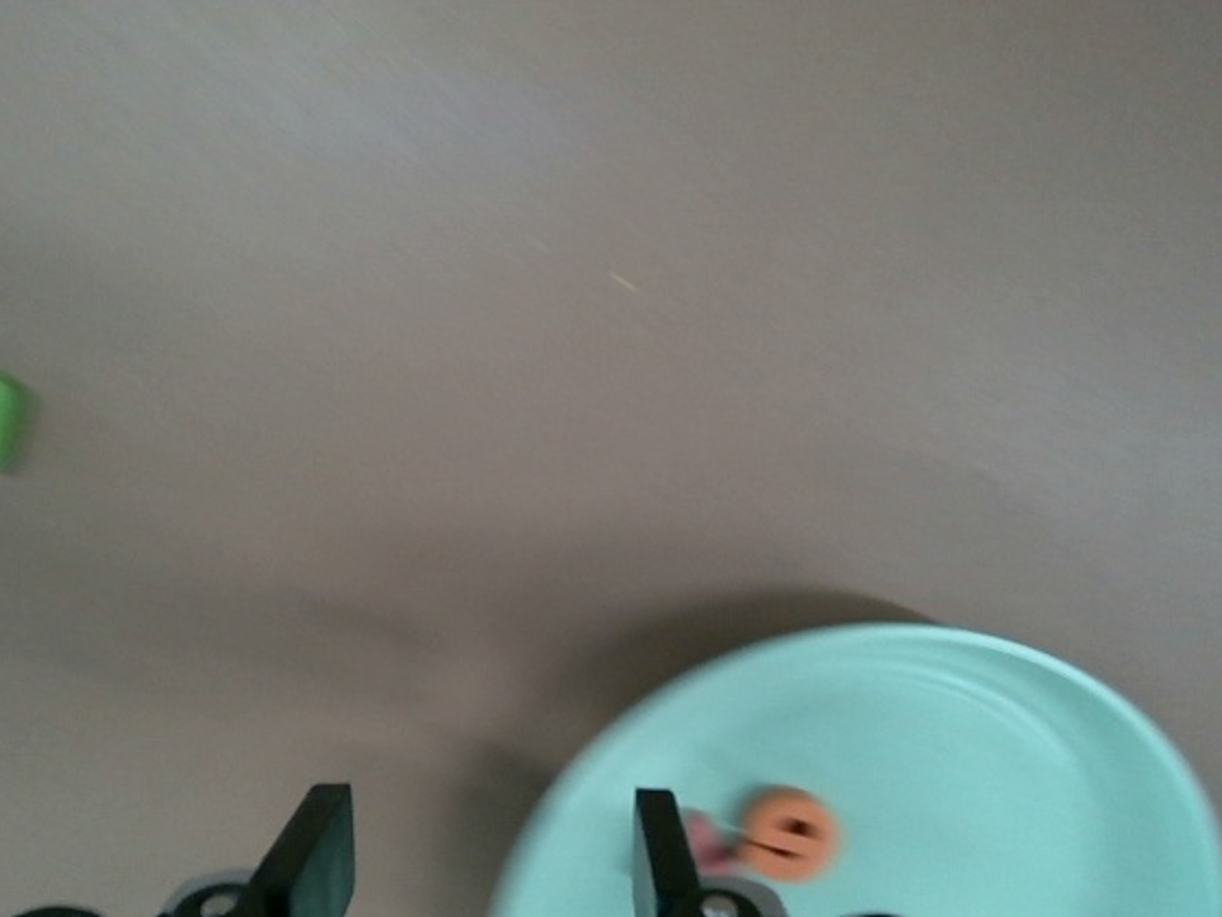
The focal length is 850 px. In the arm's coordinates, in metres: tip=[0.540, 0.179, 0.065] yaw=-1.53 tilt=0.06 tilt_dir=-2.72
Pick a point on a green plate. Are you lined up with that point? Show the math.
Green plate: pixel (985, 809)
Spot straight below the gripper: (504, 699)
Offset right in the image ~ 0.135 m
Offset up in the image ~ -0.034 m
Image right, in the arm's axes = (cos(yaw), sin(yaw)) = (cos(-1.53), sin(-1.53)) = (0.041, -0.999)
Image up, in the arm's axes = (-sin(yaw), cos(yaw)) = (0.999, 0.041)
Move = offset right * image right + offset up * image up = 0.135 * (0.041, -0.999) + (-0.034) * (0.999, 0.041) = (-0.028, -0.136) m
Goal = tip + move = (0.540, 0.179) + (-0.028, -0.136) = (0.512, 0.043) m
Distance to move = sqrt((-0.028)**2 + (-0.136)**2) = 0.139 m
Lined up (within 0.02 m)? 0.139 >= 0.02, so no
